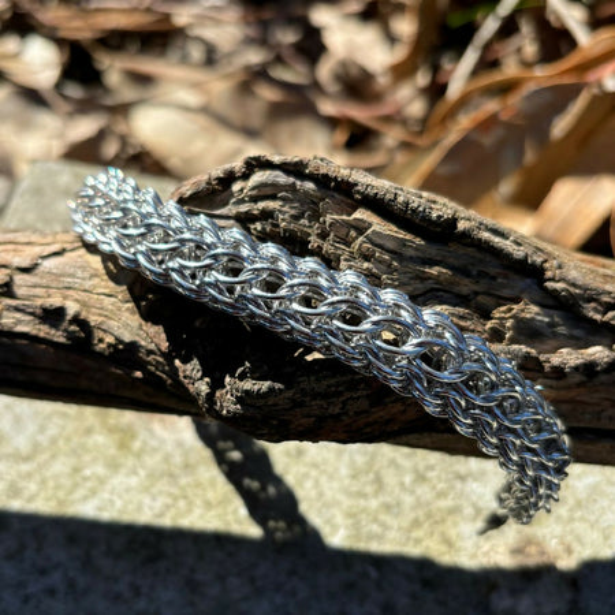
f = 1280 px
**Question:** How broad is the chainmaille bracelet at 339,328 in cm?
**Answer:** 1.3 cm

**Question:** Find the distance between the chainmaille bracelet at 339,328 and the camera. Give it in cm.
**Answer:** 19.2 cm

